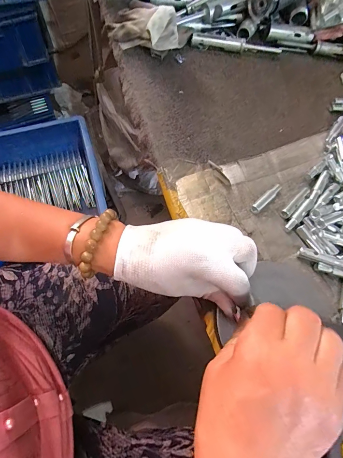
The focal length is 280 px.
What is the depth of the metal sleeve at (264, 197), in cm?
33.9
